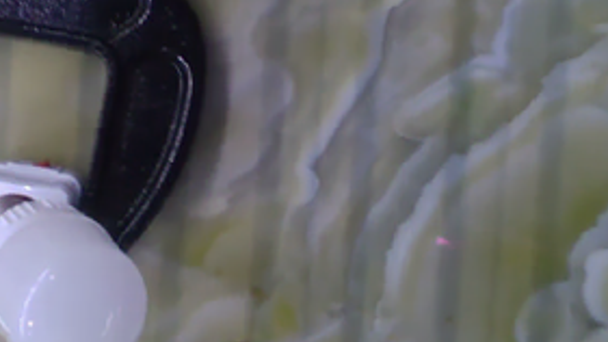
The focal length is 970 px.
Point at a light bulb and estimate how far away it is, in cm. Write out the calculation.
Location: (55, 275)
Opposite edges: (4, 335), (114, 241)
Span in pixels = sqrt((114 - 4)^2 + (335 - 241)^2) = 145 px
True span ≈ 4.6 cm
Distance = focal length * true span / span in pixels = 970 * 4.6 / 145 = 30.8 cm
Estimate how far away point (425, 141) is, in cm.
42.4
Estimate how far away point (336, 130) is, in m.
0.424
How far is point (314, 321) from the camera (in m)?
0.426
